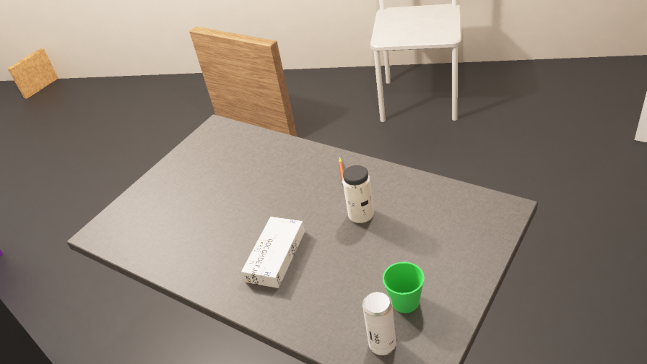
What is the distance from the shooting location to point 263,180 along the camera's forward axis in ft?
5.147

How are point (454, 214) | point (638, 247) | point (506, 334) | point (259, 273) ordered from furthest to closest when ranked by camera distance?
1. point (638, 247)
2. point (506, 334)
3. point (454, 214)
4. point (259, 273)

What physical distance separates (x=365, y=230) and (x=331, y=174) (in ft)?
0.744

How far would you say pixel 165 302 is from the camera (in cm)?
246.2

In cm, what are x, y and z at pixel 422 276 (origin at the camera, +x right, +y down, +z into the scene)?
(19.5, 18.6, 115.9)

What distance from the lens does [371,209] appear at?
4.543 ft

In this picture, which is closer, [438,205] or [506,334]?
[438,205]

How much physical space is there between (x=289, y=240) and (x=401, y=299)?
0.313m

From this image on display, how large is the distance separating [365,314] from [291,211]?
46.3 centimetres

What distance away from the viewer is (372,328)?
1.072 m

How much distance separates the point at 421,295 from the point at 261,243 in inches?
14.92

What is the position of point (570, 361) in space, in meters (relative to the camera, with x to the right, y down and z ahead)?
(0.841, 0.612, 2.014)

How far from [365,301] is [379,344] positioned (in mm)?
100

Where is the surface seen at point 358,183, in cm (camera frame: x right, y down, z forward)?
(7.8, 0.2, 131.4)

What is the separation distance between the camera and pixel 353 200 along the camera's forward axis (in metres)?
1.348

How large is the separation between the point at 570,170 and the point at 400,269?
5.951 feet

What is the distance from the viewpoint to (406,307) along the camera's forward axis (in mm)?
1175

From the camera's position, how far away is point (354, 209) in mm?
1368

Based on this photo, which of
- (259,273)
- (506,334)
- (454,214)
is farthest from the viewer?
(506,334)

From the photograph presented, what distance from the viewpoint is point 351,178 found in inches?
51.85

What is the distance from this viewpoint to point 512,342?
2.098 metres

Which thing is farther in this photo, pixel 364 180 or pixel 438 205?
pixel 438 205
